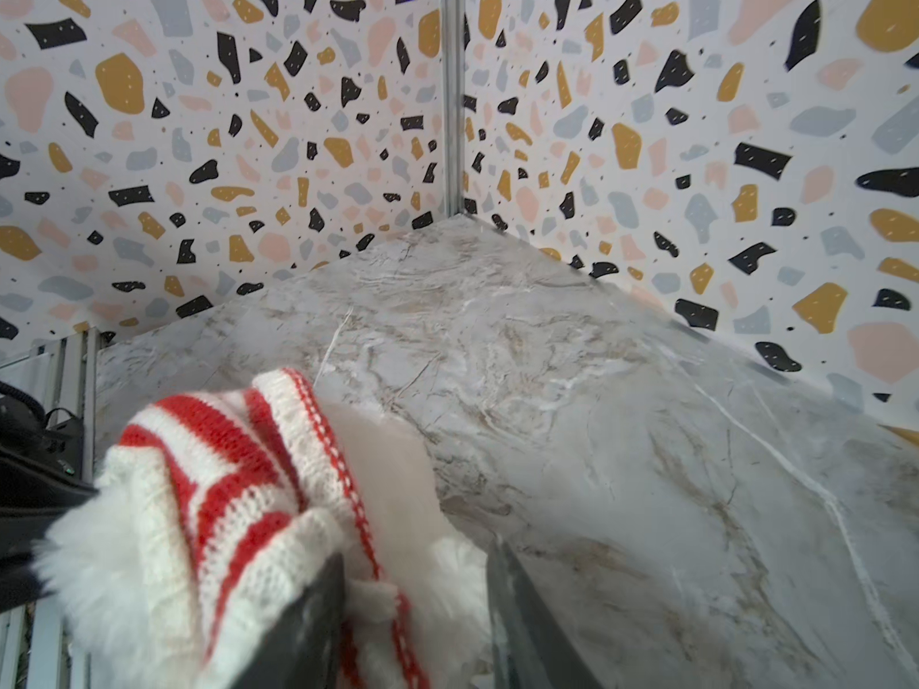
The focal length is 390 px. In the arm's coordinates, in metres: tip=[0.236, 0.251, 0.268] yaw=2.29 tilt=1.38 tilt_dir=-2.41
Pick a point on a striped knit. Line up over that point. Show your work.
Striped knit: pixel (261, 506)
Going straight down, the gripper lands: below the picture
Error right in the picture ≈ -0.033 m
Error up in the picture ≈ 0.005 m
Picture right, in the arm's axes = (cos(yaw), sin(yaw)) = (cos(2.29), sin(2.29)) = (-0.659, 0.752)
Picture up, in the arm's axes = (-sin(yaw), cos(yaw)) = (-0.752, -0.659)
Move = error right × picture right + error up × picture up = -0.033 × (-0.659, 0.752) + 0.005 × (-0.752, -0.659) = (0.018, -0.028) m
New position = tip + move = (0.236, 0.251) + (0.018, -0.028) = (0.254, 0.223) m
Length of the move = √(0.018² + (-0.028)²) = 0.033 m
Lined up to begin with (within 0.02 m)? 0.033 ≥ 0.02, so no
